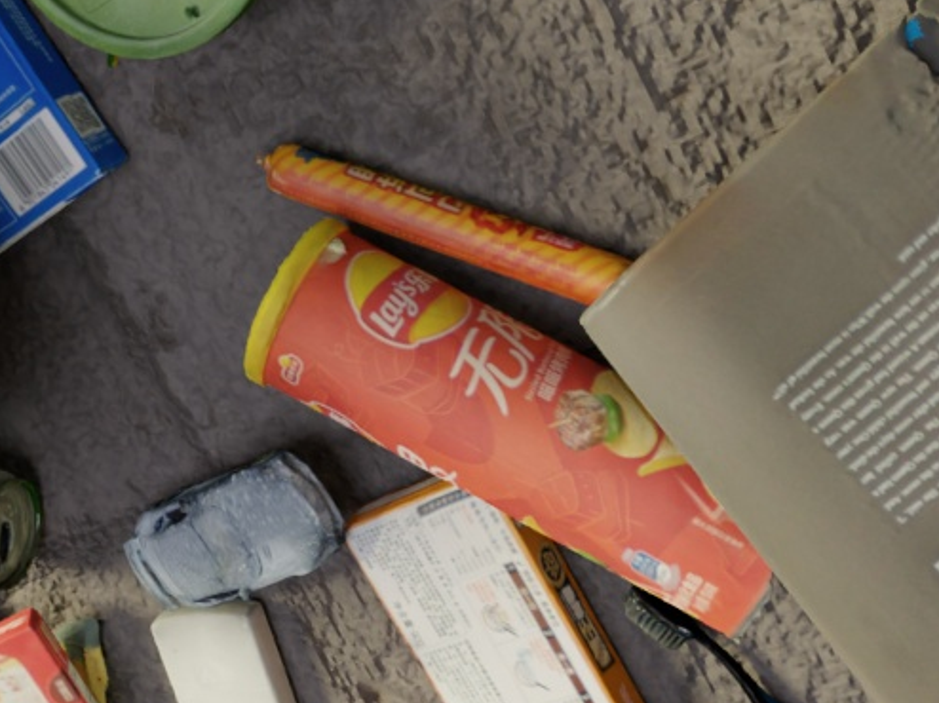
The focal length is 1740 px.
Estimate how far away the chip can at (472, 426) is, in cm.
66.8
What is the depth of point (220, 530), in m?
0.75
